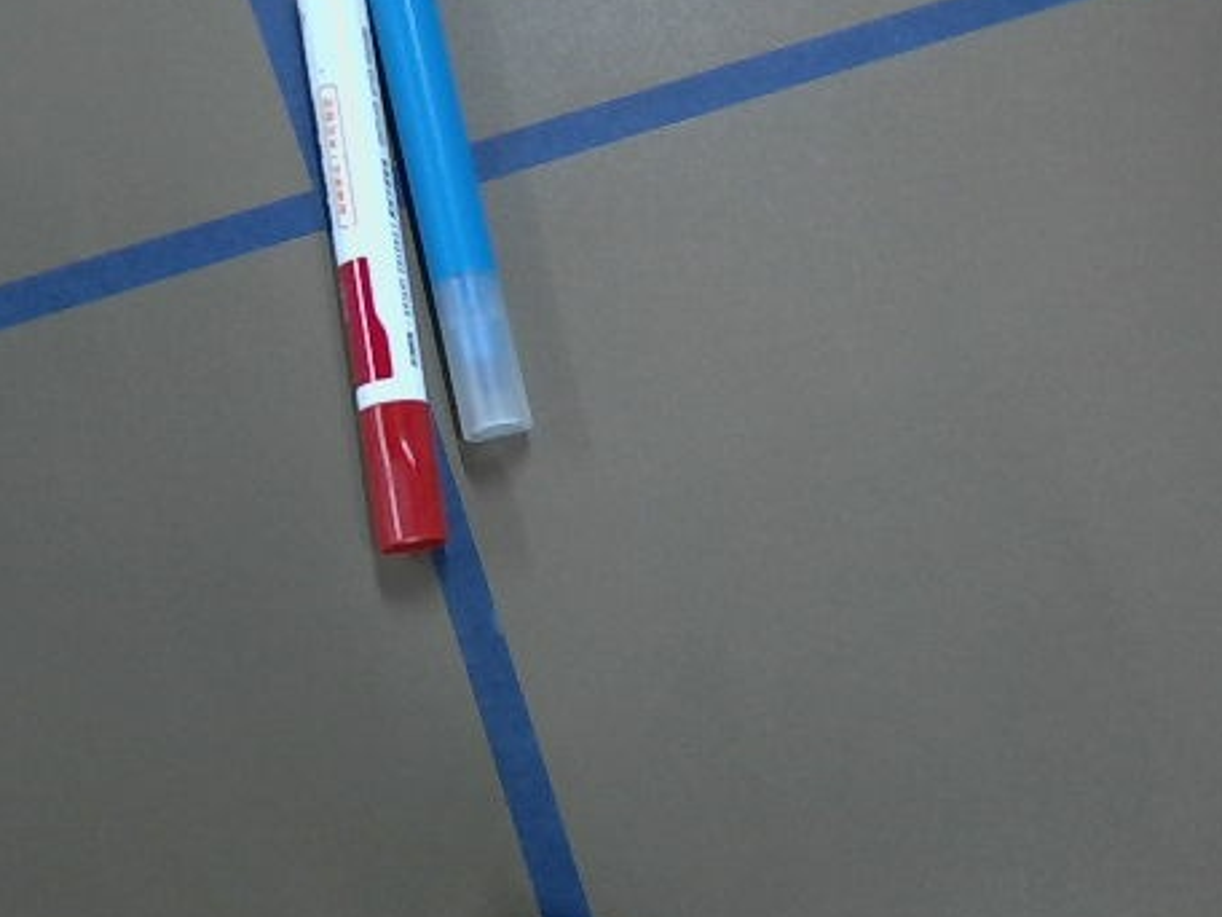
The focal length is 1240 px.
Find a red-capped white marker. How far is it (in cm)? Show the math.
Position in the image: (395, 424)
Opposite edges: (334, 245), (400, 236)
Size in the image = sqrt((400 - 334)**2 + (245 - 236)**2) = 67 px
Actual size ~ 1.5 cm
Depth = focal length * actual size / size in the image = 1240 * 1.5 / 67 = 27.8 cm
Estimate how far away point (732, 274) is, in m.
0.286
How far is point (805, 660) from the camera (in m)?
0.270
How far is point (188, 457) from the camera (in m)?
0.273
